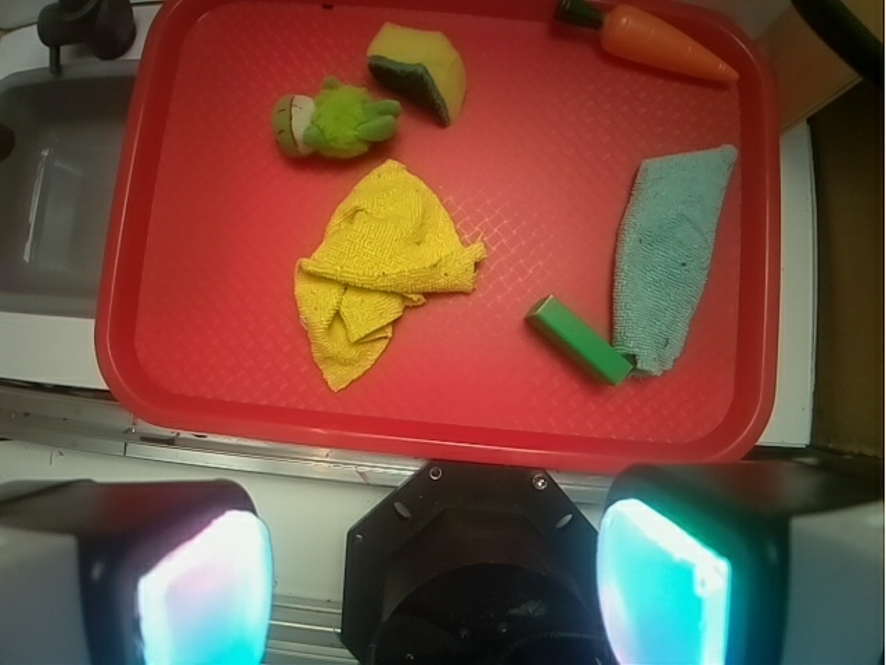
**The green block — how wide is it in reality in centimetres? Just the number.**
1.9

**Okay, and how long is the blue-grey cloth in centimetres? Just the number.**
14.0

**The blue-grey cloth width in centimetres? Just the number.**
5.6

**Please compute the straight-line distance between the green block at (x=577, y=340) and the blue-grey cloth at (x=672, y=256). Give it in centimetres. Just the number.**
8.1

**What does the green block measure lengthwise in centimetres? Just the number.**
6.4

